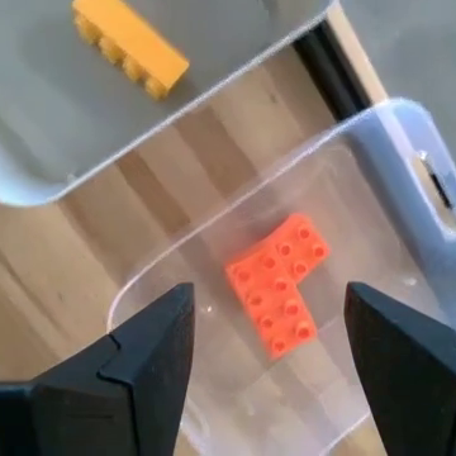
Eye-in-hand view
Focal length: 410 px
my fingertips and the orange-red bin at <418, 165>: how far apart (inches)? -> 6.7
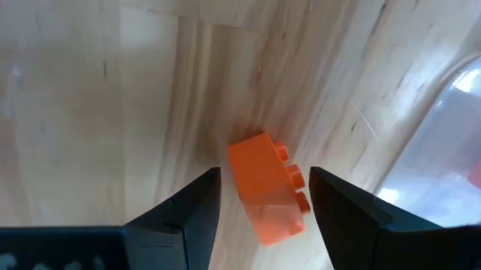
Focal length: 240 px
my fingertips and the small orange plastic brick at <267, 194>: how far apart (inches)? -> 0.8
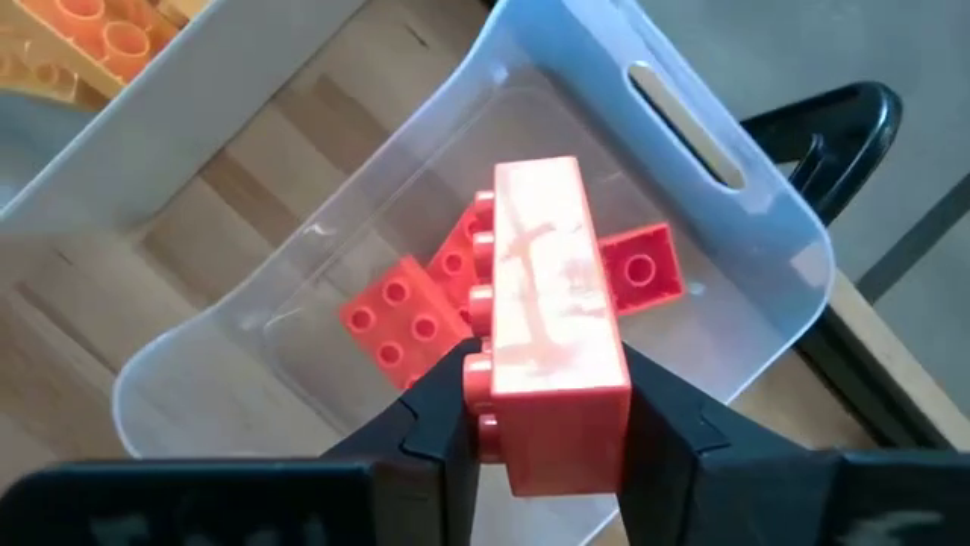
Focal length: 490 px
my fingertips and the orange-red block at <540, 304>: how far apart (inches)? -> 1.1
